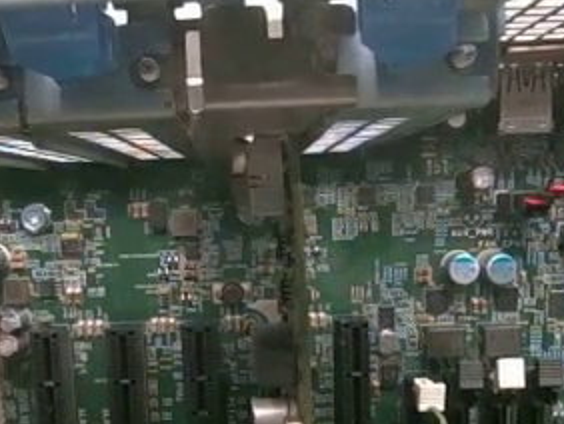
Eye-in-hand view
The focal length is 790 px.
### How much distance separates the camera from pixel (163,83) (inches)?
It's about 4.1 inches away.

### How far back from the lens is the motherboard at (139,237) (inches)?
Close to 8.4 inches.

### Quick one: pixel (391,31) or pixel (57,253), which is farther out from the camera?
Looks like pixel (57,253).

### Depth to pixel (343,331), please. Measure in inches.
Around 8.2 inches.

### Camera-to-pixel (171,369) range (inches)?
The camera is 8.4 inches from pixel (171,369).

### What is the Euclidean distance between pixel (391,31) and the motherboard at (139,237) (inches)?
It comes to 5.2 inches.

